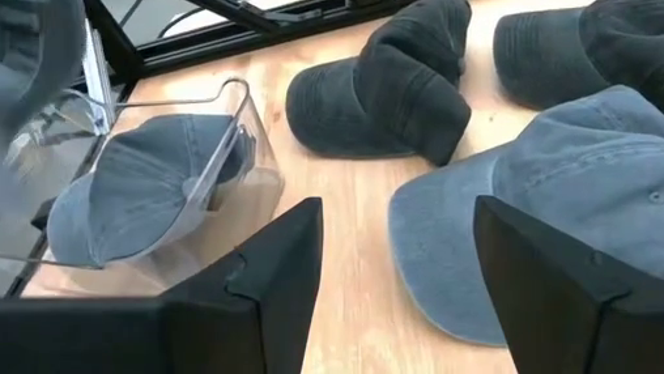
In the frame, are the jaws right or left of the hat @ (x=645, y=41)?
=> Left
Picture-wise, does getting the hat to the grey cap @ (x=115, y=211) require moving it down or up?
=> Down
Toward the hat: must the grey cap @ (x=115, y=211) shift left or right in the frame?
=> Right
